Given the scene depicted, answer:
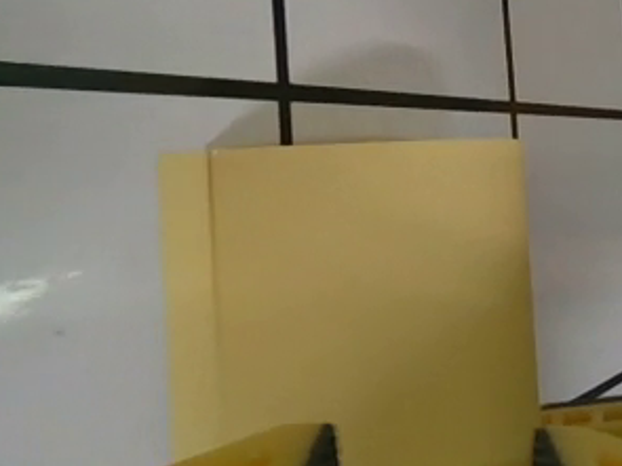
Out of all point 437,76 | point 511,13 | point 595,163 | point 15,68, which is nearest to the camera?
point 15,68

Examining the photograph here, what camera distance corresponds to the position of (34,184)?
0.142 m

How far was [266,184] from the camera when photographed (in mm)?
173

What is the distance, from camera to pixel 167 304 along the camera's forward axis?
160 mm

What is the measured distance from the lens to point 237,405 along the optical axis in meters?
0.171

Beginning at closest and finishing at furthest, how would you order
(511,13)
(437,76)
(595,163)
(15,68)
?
1. (15,68)
2. (437,76)
3. (511,13)
4. (595,163)

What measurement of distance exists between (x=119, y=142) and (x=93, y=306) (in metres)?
0.029

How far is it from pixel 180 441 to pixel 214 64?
2.86 inches

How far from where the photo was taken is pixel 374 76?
0.673 ft

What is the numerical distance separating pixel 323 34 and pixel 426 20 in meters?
0.043

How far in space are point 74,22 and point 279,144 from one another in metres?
0.051

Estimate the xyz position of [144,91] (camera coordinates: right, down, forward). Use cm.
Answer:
(-3.0, -2.6, 15.7)

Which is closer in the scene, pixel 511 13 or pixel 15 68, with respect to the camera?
pixel 15 68

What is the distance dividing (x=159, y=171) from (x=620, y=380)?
8.56 inches

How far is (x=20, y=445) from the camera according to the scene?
14.1 cm

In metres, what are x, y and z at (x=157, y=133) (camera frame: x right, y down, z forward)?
(-0.028, -0.019, 0.159)

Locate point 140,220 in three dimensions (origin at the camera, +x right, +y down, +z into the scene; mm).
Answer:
(-30, -3, 156)

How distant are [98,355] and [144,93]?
0.155ft

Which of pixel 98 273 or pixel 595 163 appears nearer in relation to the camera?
pixel 98 273

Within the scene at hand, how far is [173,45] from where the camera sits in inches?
6.37

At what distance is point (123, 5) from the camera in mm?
154

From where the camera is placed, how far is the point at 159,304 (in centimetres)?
15.9
